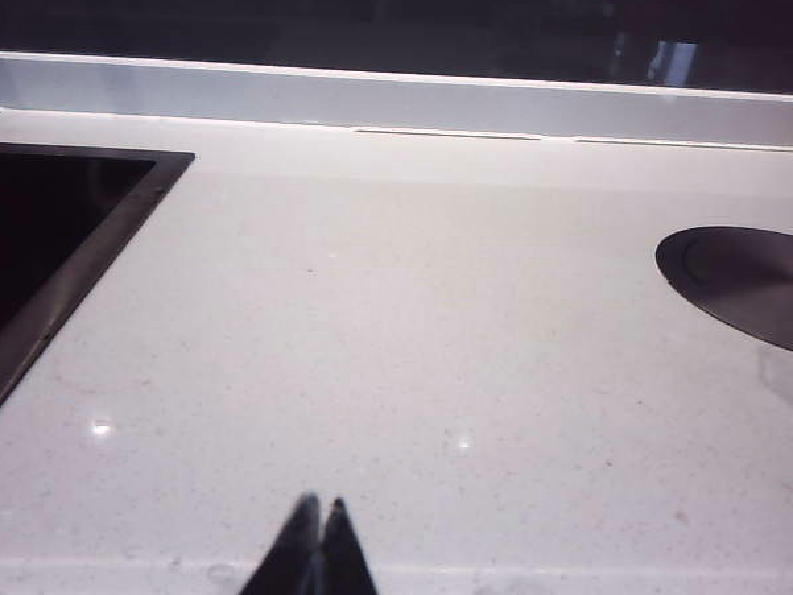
the round dark disc at <734, 279> side relative to gripper (left/right)	right
sensor-to-round dark disc at <734, 279> distance	377 millimeters
